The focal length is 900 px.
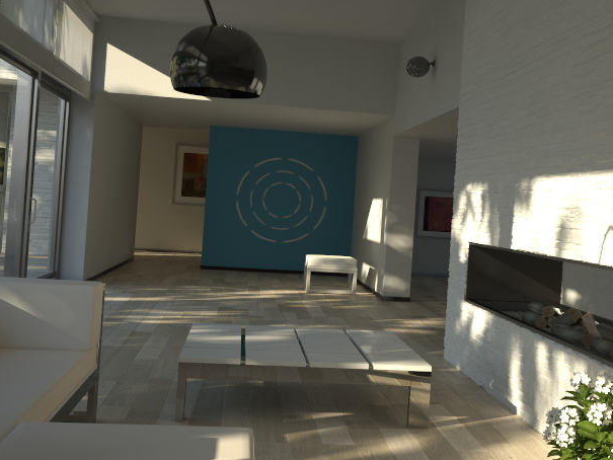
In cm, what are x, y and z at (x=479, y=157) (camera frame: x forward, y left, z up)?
(592, -116, 48)

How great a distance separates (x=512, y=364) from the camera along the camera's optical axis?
4.96 meters

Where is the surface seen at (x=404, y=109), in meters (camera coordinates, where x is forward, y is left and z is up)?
(9.88, -1.09, 1.33)

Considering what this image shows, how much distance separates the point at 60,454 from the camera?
2.41 m

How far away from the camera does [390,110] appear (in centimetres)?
1055

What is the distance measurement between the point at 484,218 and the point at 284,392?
1.71m

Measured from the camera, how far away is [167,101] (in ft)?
35.7

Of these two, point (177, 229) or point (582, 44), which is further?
point (177, 229)

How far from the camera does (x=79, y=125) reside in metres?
10.3

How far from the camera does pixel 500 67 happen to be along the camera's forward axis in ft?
18.2

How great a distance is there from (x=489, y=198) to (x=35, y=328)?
9.53 feet

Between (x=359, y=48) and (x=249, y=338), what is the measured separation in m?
6.21

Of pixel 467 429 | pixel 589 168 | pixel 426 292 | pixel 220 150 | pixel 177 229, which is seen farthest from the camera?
pixel 177 229

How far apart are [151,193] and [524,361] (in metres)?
13.6

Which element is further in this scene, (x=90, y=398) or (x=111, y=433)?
(x=90, y=398)

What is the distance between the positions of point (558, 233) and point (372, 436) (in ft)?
4.35

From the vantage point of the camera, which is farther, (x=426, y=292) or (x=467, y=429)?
(x=426, y=292)

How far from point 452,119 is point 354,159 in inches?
227

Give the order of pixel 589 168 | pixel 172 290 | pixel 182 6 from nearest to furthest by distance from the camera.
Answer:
pixel 589 168, pixel 182 6, pixel 172 290

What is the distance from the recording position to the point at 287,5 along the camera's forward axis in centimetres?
897

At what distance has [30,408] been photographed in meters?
2.93

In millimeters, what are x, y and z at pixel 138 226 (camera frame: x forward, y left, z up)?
(17599, 3217, 76)

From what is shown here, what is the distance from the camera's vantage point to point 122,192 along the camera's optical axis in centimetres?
1310
